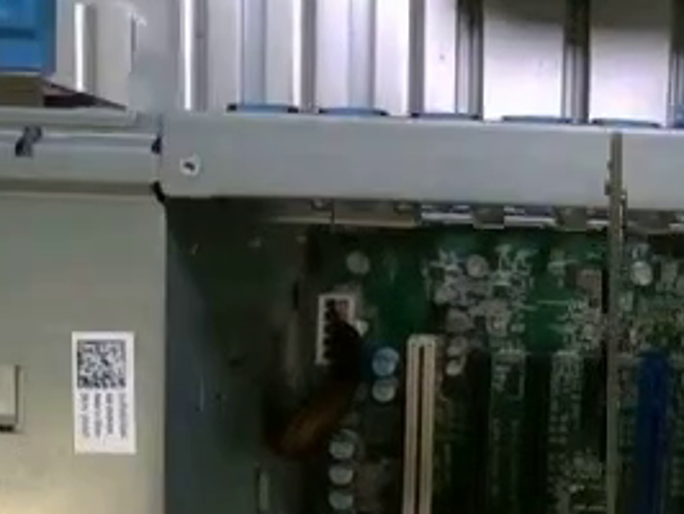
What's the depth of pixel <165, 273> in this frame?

About 22.2 centimeters from the camera.

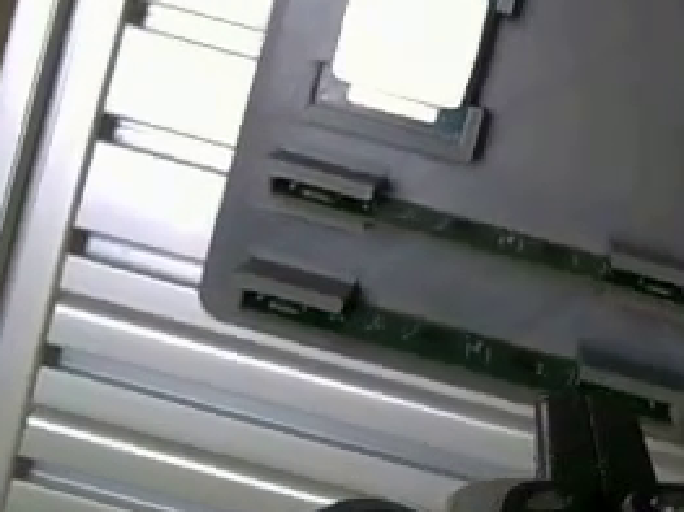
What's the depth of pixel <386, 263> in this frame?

About 33.6 centimeters from the camera.

